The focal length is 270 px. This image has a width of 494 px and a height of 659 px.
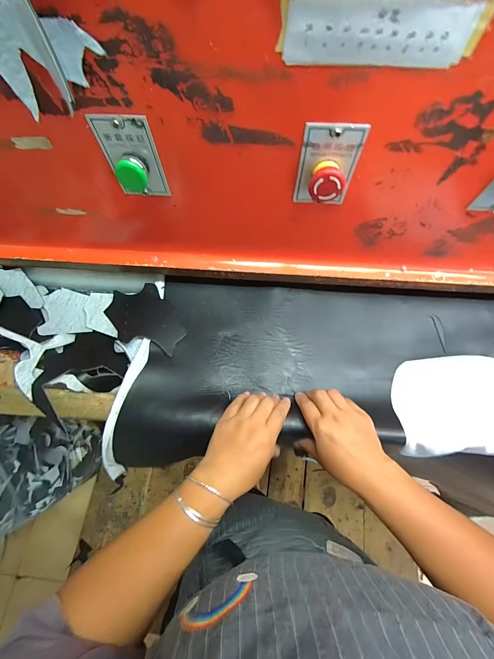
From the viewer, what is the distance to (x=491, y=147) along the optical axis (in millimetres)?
262

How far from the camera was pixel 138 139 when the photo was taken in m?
0.28

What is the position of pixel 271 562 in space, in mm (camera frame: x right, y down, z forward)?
(22, 207, 239)

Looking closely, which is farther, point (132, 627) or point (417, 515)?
point (417, 515)

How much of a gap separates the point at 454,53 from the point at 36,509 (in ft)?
4.42

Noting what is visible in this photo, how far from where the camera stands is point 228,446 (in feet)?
1.09

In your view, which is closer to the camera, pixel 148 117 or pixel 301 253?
pixel 148 117

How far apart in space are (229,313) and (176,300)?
0.10 meters

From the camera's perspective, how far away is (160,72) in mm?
226

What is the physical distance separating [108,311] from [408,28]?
0.51m

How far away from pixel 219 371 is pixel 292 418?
133 mm

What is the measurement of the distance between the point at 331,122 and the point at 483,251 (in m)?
0.32

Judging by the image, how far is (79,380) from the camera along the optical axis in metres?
0.40

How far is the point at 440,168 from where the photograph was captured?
0.943 ft

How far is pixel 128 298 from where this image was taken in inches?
19.04

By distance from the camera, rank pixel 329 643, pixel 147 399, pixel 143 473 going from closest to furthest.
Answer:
1. pixel 329 643
2. pixel 147 399
3. pixel 143 473

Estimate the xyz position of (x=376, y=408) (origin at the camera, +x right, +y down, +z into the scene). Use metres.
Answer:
(0.199, 0.121, 0.411)

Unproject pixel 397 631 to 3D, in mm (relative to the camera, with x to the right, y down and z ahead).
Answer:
(94, 189, 168)

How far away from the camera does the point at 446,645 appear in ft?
0.54

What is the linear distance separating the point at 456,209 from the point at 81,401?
22.44 inches

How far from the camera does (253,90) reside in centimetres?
23.4

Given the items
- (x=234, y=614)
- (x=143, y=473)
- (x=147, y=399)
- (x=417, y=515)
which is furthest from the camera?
(x=143, y=473)

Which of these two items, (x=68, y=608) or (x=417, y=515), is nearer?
(x=68, y=608)
